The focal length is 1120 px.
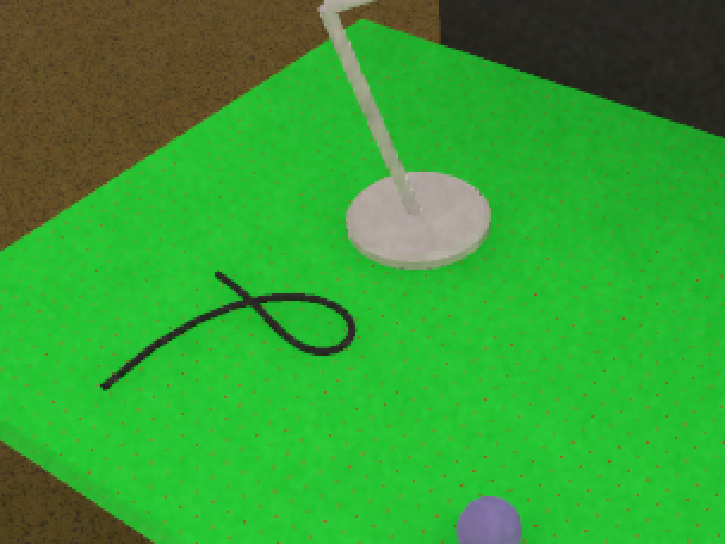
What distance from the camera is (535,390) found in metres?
0.80

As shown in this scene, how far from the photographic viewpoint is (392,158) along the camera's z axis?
892 mm

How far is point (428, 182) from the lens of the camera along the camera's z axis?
0.97 metres

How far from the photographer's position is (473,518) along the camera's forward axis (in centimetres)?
67.9

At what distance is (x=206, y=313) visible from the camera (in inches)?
34.67

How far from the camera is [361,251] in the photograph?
921 mm

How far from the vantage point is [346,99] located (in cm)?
111.2
